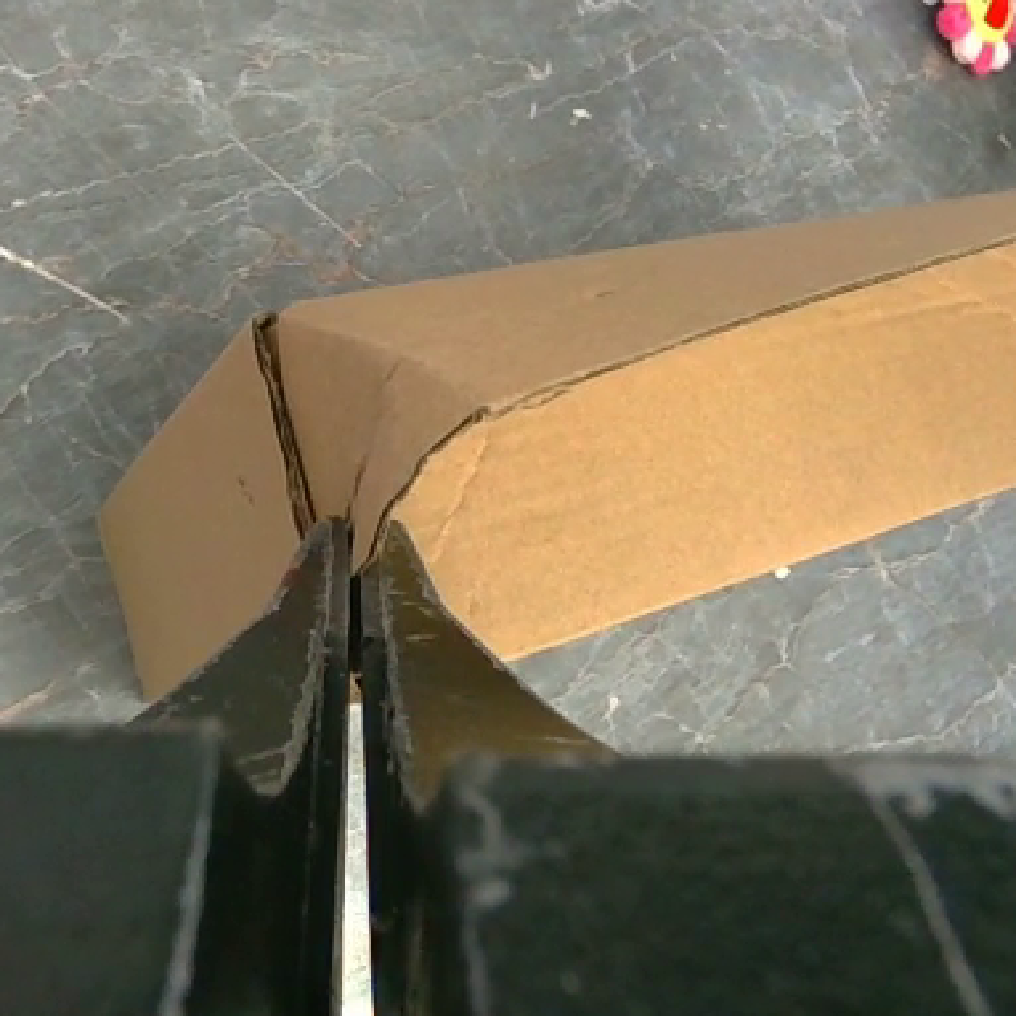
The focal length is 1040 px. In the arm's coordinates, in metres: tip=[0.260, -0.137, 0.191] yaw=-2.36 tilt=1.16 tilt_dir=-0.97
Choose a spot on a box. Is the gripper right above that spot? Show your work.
Box: at (606, 439)
Spot straight below the gripper: (254, 580)
Gap right in the image: about 0.061 m
Gap up in the image: about 0.026 m
Image right, in the arm's axes = (cos(yaw), sin(yaw)) = (cos(-2.36), sin(-2.36)) = (-0.710, -0.704)
Image up, in the arm's axes = (-sin(yaw), cos(yaw)) = (0.704, -0.710)
Move = gap right * image right + gap up * image up = 0.061 * (-0.710, -0.704) + 0.026 * (0.704, -0.710) = (-0.025, -0.061) m
New position = tip + move = (0.260, -0.137) + (-0.025, -0.061) = (0.235, -0.198) m
Distance to move = sqrt((-0.025)^2 + (-0.061)^2) = 0.066 m
Lined up (within 0.02 m)? 0.066 >= 0.02, so no
